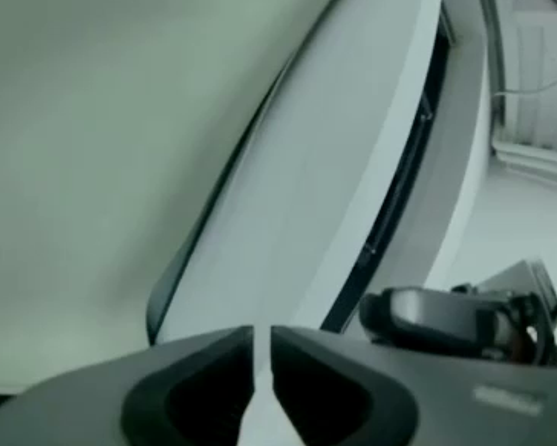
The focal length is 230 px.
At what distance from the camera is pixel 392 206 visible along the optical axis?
3.366 ft

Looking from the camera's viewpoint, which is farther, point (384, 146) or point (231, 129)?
point (231, 129)

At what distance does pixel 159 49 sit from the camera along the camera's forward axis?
0.821 feet

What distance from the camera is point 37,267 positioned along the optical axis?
0.763 feet

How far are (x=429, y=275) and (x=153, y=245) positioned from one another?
0.992m

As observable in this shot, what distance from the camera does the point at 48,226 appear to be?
23.1cm

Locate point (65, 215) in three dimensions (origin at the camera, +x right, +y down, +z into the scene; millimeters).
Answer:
(-298, -9, 246)

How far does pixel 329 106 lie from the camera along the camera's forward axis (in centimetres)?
37.5

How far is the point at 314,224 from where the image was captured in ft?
1.071

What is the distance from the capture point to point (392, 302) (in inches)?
4.77

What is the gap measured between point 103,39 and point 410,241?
3.765 feet

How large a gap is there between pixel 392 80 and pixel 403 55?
0.057 metres

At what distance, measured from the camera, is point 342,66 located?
0.384m

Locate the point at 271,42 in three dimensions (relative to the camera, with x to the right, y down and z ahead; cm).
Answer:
(-0.5, -34.5, 37.3)

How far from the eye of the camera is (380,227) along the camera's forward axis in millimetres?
1030

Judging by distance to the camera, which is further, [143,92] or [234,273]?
[234,273]

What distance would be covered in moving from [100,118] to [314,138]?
1.068ft

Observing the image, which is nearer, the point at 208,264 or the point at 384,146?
the point at 384,146

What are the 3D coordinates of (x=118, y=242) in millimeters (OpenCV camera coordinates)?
(-264, 35, 329)

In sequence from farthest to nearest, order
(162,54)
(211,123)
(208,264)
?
(208,264) > (211,123) > (162,54)

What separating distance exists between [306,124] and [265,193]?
14.6 centimetres

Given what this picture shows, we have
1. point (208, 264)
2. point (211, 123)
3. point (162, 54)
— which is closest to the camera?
point (162, 54)

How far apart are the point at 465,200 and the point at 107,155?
1.381 m
